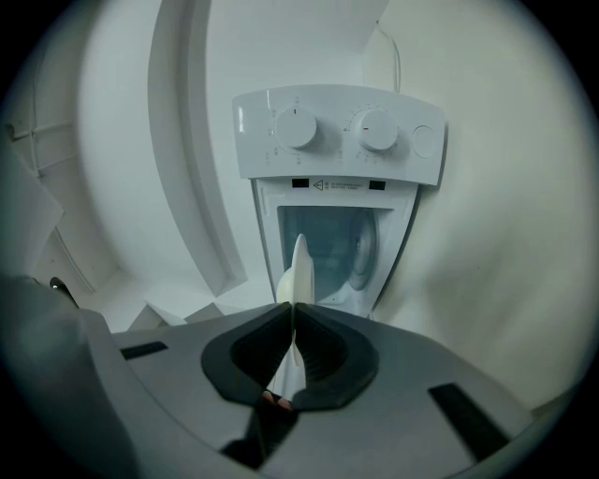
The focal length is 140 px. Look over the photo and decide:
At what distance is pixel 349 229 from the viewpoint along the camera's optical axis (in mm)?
495

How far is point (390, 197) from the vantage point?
176 millimetres

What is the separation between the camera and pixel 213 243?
2.342 ft

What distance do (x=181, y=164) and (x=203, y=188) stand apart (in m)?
0.148

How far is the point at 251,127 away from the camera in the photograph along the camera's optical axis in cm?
12.2

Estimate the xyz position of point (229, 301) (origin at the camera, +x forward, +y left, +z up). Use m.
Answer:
(0.708, 0.387, -0.363)

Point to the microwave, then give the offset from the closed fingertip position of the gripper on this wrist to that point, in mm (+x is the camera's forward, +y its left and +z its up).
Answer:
[267, 224], offset (113, 43, 74)

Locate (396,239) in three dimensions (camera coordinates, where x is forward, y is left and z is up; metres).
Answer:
(0.207, -0.161, -0.003)

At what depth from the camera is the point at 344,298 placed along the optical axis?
1.267 feet

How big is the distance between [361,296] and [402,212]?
0.226 meters

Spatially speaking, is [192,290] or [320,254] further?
[192,290]

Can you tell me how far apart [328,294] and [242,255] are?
1.670 feet

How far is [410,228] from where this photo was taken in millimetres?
210

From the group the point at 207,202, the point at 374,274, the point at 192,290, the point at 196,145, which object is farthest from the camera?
the point at 192,290

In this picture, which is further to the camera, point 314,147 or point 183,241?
point 183,241

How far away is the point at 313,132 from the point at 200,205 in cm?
69.0

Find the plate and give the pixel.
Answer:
(299, 266)

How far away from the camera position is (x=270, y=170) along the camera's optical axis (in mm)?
146

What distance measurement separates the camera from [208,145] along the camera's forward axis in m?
0.449
